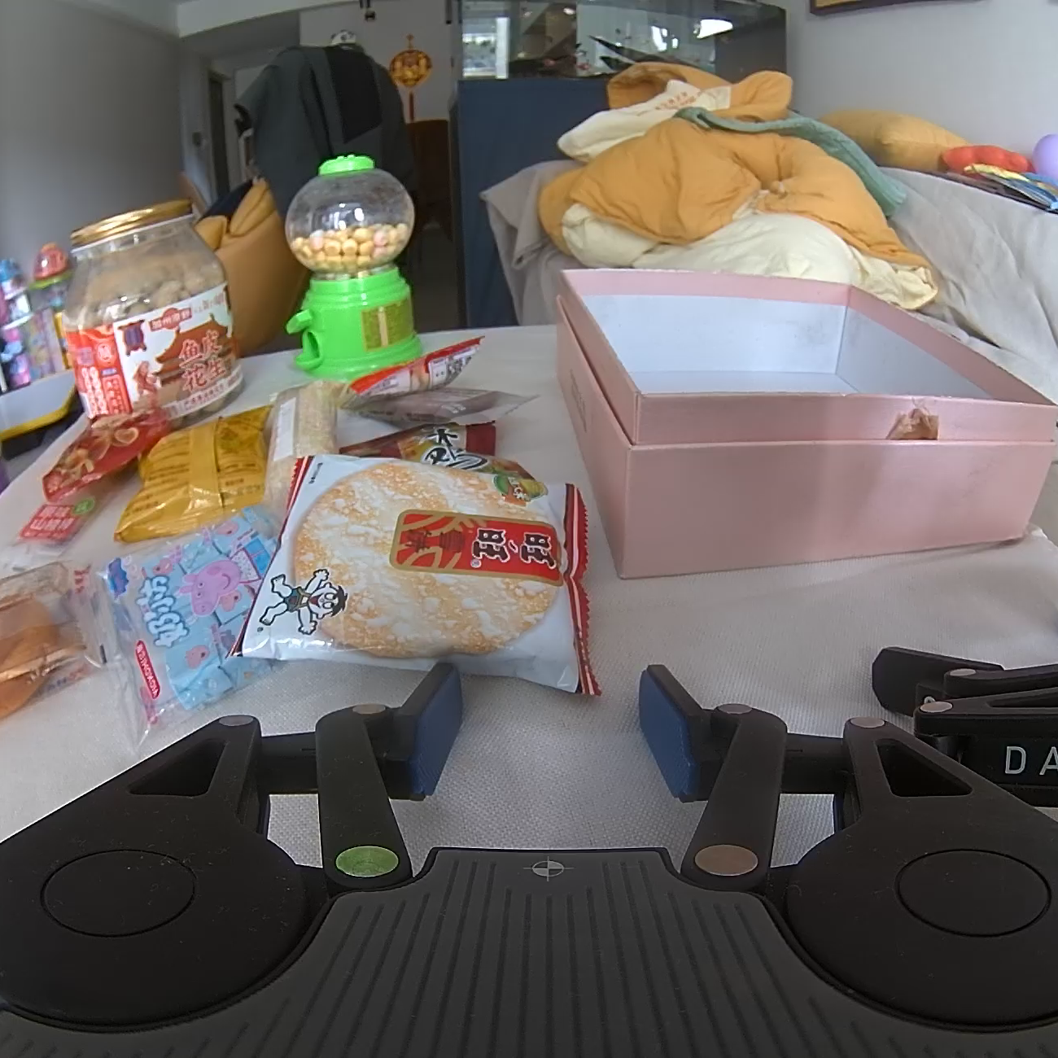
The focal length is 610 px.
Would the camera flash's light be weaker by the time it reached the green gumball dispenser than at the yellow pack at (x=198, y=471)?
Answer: yes
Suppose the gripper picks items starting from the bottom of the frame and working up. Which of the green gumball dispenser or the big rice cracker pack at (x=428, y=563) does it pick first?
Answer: the big rice cracker pack
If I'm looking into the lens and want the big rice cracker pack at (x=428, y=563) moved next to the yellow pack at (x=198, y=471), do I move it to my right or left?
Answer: right
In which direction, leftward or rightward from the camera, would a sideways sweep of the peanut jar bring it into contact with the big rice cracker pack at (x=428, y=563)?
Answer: rightward
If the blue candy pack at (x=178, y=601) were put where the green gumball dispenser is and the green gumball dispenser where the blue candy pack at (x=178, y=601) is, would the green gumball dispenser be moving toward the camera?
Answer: yes
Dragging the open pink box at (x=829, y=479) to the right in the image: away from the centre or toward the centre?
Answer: away from the centre
